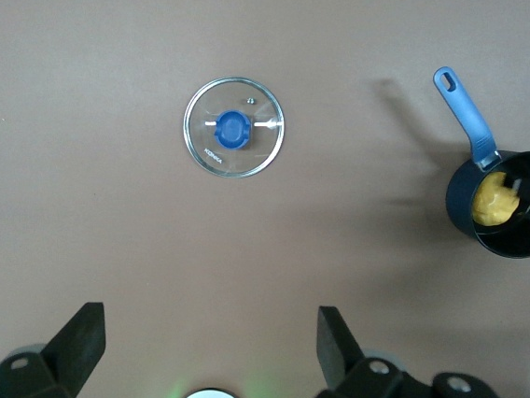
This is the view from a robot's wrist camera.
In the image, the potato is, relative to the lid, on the right.
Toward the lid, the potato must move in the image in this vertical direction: up.
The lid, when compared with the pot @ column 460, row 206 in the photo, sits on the left.
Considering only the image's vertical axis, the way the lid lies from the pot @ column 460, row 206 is up.
